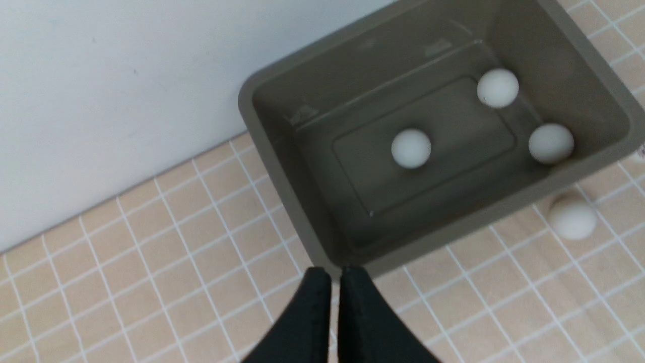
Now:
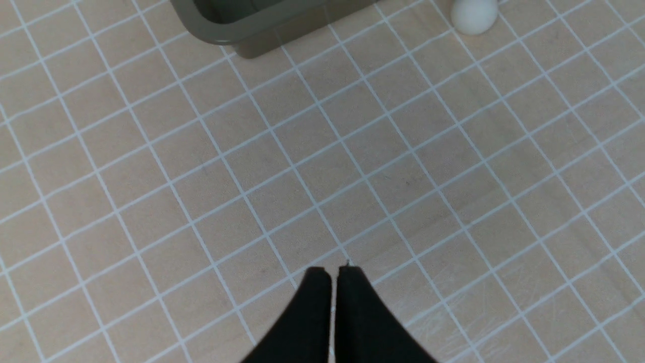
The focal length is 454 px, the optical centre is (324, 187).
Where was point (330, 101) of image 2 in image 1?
[434, 296]
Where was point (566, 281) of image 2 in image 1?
out of view
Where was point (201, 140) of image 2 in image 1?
hidden
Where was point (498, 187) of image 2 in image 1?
out of view
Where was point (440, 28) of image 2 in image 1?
[538, 226]
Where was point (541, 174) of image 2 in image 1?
out of view
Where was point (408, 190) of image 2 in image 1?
out of view
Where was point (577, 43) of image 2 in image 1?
out of view
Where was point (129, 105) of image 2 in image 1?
[260, 295]
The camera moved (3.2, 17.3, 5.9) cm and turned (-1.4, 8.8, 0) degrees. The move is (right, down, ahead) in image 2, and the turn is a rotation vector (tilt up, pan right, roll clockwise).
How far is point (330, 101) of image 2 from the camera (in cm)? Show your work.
In image 1: (434, 296)
Lens distortion: small
With the camera's turn undone = (434, 296) rotated by (1.4, -8.8, 0) degrees = (362, 282)
Shift in y = 282 - 101 = 181 px
Pixels from centre = 282 - 187 = 95 px
Depth = (focal length * move down - pixels from centre * move ahead) / shift = (454 * 17.3 - 95 * 5.9) / 181 = (7854.2 - 560.5) / 181 = 7293.7 / 181 = 40.3 cm
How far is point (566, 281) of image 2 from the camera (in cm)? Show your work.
In image 1: out of view, so can't triangulate
Depth by eye ≈ 37.5 cm
